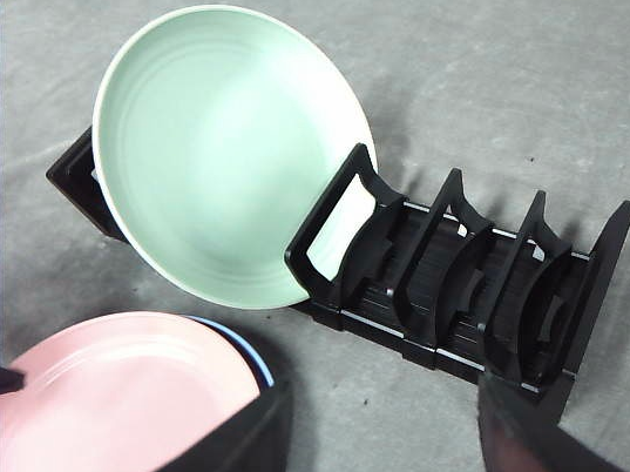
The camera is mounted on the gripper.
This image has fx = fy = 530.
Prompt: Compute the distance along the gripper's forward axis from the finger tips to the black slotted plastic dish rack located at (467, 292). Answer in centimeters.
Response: 23.1

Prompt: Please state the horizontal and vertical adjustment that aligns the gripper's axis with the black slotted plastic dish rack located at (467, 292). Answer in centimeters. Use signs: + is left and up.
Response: -5.9, -7.7

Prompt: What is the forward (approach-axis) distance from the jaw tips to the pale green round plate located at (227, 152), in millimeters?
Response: 266

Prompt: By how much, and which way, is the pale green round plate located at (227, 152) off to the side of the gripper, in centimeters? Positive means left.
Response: 10.8

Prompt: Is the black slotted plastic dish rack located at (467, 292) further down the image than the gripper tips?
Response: no

